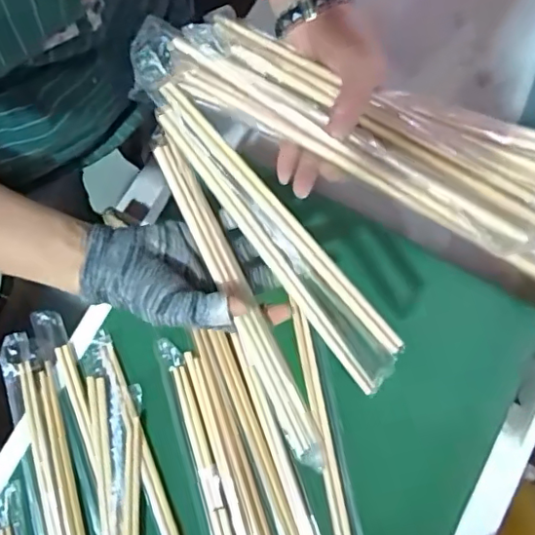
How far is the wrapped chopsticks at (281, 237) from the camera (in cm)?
38.1
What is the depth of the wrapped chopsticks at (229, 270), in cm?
39.4
